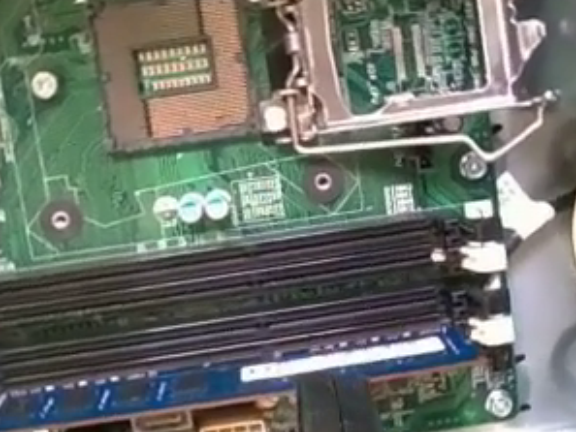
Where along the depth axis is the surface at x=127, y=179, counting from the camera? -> Roughly 0.214m.
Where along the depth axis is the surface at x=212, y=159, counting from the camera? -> Roughly 0.214m.
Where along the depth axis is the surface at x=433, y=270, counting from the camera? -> Roughly 0.218m.
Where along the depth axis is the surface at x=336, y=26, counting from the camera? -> Roughly 0.211m.
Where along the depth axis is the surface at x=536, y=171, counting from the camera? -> Roughly 0.229m.
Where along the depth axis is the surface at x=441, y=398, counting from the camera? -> Roughly 0.231m.
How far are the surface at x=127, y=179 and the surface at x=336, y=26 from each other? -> Roughly 0.072m.
